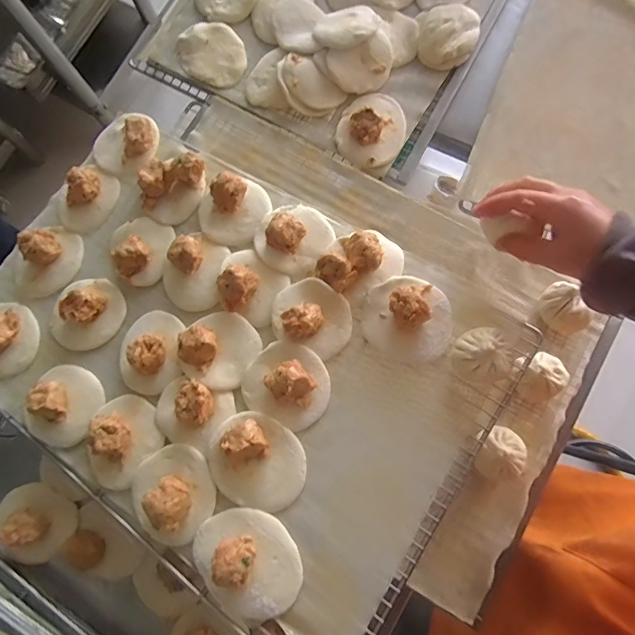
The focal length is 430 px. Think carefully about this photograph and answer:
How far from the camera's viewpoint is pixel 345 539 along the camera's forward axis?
0.414 meters

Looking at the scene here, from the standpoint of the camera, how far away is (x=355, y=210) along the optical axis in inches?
21.80

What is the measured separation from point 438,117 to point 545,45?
7.04 inches

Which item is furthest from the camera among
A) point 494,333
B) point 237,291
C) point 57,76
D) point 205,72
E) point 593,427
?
point 593,427

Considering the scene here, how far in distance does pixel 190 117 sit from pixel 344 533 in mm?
551

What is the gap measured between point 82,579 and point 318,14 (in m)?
0.797

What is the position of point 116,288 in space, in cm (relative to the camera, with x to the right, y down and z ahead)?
(-24.0, -3.4, 51.8)

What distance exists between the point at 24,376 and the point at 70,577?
25.0 centimetres

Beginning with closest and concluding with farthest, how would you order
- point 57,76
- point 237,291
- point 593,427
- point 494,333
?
1. point 494,333
2. point 237,291
3. point 57,76
4. point 593,427

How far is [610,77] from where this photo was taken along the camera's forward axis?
0.581 metres

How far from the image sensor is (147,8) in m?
1.278

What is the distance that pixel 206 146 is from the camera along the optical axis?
579 millimetres

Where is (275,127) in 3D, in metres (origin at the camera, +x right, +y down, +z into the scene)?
(-0.055, -0.252, 0.575)

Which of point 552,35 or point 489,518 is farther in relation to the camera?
point 552,35

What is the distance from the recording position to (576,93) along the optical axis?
1.890 feet

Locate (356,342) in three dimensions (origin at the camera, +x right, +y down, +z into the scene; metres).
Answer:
(0.041, 0.027, 0.460)

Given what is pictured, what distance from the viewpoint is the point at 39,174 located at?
1.434 m

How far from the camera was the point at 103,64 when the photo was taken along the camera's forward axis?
130.8 centimetres

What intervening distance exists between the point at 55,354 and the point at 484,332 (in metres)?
0.476

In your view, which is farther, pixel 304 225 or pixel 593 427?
pixel 593 427

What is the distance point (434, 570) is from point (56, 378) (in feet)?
1.495

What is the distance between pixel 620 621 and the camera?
355 millimetres
